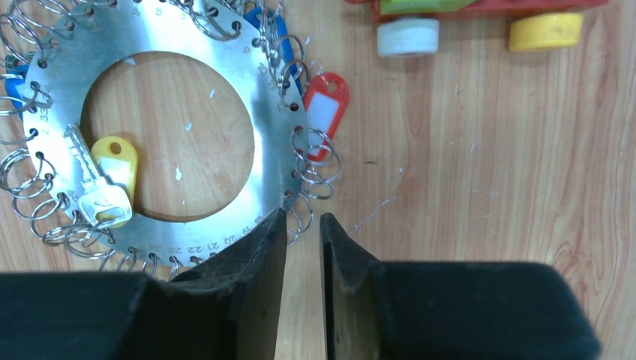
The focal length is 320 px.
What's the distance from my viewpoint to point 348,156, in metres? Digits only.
0.173

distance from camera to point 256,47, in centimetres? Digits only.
15.0

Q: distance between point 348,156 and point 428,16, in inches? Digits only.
2.9

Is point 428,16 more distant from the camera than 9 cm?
yes

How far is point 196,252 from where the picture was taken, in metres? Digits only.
0.178

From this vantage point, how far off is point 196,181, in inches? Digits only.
6.8

